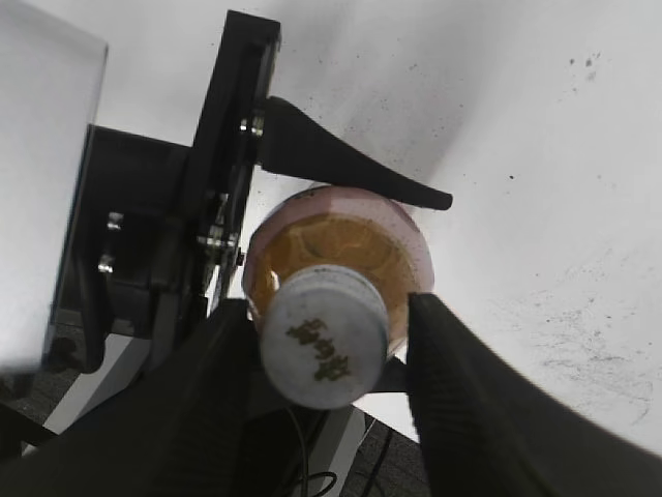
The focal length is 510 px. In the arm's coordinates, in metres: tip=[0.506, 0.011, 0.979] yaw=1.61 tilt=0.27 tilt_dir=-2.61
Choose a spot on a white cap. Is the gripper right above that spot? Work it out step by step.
White cap: pixel (325, 325)
Going straight down, the gripper lands at: (328, 336)
Error right in the picture ≈ 0.000 m
Error up in the picture ≈ 0.009 m
Picture right, in the arm's axes = (cos(yaw), sin(yaw)) = (cos(1.61), sin(1.61)) = (-0.039, 0.999)
Picture up, in the arm's axes = (-sin(yaw), cos(yaw)) = (-0.999, -0.039)
Move = error right · picture right + error up · picture up = 0.000 · (-0.039, 0.999) + 0.009 · (-0.999, -0.039) = (-0.009, 0.000) m
Target = tip + move = (0.506, 0.011) + (-0.009, 0.000) = (0.497, 0.011) m
Distance to move = √((-0.009)² + 0.000²) = 0.009 m
Lined up (within 0.02 m)? 0.009 < 0.02, so yes
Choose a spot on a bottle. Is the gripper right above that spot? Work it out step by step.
Bottle: pixel (302, 256)
Going straight down, the gripper lands at: (328, 336)
Error right in the picture ≈ -0.009 m
Error up in the picture ≈ 0.014 m
Picture right, in the arm's axes = (cos(yaw), sin(yaw)) = (cos(1.61), sin(1.61)) = (-0.039, 0.999)
Picture up, in the arm's axes = (-sin(yaw), cos(yaw)) = (-0.999, -0.039)
Move = error right · picture right + error up · picture up = -0.009 · (-0.039, 0.999) + 0.014 · (-0.999, -0.039) = (-0.014, -0.010) m
Target = tip + move = (0.506, 0.011) + (-0.014, -0.010) = (0.492, 0.001) m
Distance to move = √((-0.014)² + (-0.010)²) = 0.017 m
Lined up (within 0.02 m)? 0.017 < 0.02, so yes
